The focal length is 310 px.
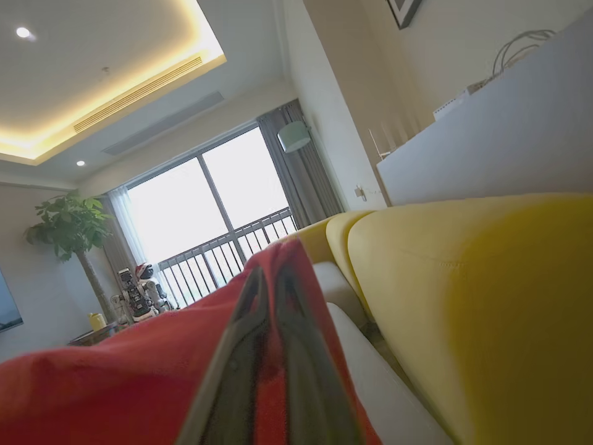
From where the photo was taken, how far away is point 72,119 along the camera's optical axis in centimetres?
258.2

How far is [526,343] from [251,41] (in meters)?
2.67

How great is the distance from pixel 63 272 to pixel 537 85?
10.844ft

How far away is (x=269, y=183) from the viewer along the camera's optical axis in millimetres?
3511

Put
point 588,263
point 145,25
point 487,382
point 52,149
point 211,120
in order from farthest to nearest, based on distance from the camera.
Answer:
1. point 211,120
2. point 52,149
3. point 145,25
4. point 487,382
5. point 588,263

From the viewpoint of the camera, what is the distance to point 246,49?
98.72 inches

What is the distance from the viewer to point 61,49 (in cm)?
191.1

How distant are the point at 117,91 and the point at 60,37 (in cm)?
67.8

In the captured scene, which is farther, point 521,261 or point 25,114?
point 25,114

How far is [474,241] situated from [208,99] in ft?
9.87

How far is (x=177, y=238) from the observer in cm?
353.9

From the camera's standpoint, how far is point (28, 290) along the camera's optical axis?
218.4 cm

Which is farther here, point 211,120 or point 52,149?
point 211,120

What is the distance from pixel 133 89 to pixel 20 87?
822 millimetres

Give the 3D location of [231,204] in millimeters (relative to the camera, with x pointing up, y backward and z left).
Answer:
(200, -3522, 755)

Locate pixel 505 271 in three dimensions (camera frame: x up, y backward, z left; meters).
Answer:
(-0.060, -0.392, -0.252)

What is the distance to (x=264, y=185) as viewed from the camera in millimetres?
3513

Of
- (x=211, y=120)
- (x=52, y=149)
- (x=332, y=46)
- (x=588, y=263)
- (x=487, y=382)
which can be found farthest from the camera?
(x=211, y=120)

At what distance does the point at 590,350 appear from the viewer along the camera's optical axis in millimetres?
362

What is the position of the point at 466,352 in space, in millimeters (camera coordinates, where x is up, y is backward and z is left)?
(-185, -456, -240)

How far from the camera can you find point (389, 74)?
1.62 meters

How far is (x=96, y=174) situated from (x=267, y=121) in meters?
2.03

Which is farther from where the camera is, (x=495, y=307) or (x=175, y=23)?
(x=175, y=23)
